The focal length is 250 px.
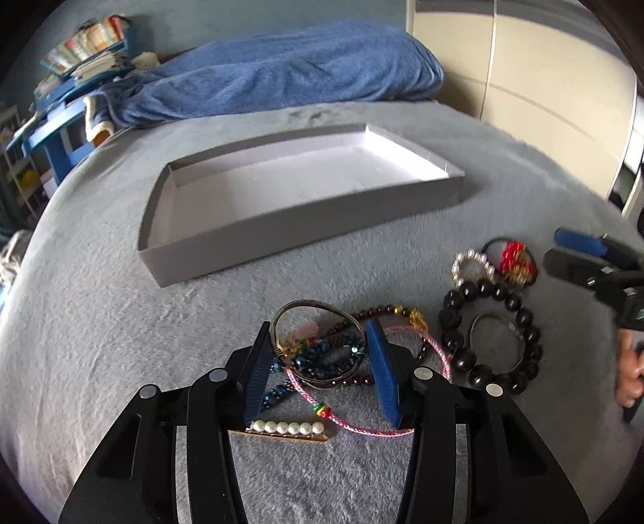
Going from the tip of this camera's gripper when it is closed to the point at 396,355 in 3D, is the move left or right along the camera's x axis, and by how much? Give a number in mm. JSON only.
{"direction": "right", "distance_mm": 29}

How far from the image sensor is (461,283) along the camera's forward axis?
0.497ft

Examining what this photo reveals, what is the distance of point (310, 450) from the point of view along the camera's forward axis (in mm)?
91

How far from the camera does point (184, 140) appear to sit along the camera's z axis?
0.419 meters

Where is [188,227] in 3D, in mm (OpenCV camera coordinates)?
(-122, -35, 200)

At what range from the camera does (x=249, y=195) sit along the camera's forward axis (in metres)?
0.237

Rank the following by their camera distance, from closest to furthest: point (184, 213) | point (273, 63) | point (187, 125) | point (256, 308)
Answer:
point (256, 308)
point (184, 213)
point (187, 125)
point (273, 63)

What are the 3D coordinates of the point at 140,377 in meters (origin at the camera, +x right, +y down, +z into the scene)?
(-0.108, 0.066, 0.107)

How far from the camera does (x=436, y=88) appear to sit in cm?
71.6

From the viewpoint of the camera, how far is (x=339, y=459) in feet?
0.286

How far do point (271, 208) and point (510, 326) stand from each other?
0.718 ft

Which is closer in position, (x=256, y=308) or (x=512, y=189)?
(x=256, y=308)

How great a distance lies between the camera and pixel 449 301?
0.452ft

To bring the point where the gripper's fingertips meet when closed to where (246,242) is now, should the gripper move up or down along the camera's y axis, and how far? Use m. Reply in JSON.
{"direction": "up", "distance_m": 0.050}

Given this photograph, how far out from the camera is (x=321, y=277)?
0.538ft

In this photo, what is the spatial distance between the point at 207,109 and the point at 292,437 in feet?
2.872

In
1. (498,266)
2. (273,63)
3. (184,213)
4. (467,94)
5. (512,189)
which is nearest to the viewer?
(498,266)

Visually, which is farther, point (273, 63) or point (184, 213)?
point (273, 63)

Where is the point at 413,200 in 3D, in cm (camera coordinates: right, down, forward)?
(7.8, -5.6, 19.7)

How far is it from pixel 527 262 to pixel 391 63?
2.884 feet

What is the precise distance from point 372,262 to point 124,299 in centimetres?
19.2

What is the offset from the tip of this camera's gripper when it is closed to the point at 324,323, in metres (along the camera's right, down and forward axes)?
(0.001, -0.002, 0.010)

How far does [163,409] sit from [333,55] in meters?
1.052

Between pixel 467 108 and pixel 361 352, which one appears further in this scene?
pixel 467 108

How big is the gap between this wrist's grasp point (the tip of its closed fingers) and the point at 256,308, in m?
0.044

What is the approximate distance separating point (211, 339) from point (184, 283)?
54 millimetres

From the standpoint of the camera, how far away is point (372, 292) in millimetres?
155
